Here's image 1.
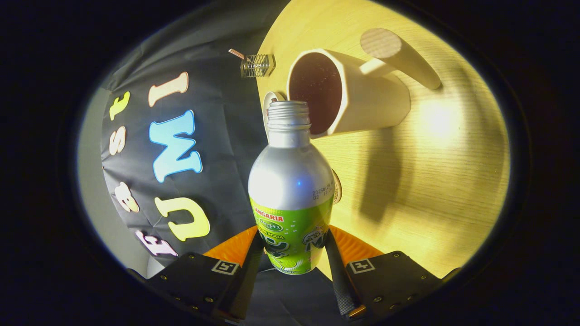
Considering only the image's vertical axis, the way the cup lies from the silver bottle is up.
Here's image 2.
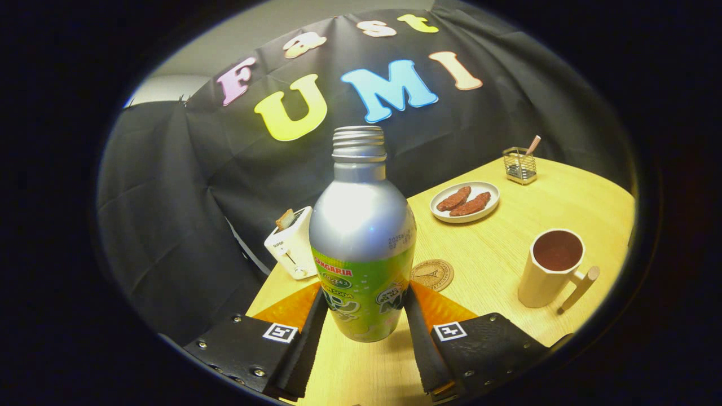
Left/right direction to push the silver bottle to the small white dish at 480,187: right.
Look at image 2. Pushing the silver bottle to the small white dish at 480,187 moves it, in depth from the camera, farther
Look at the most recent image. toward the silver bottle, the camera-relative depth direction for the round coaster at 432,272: closer
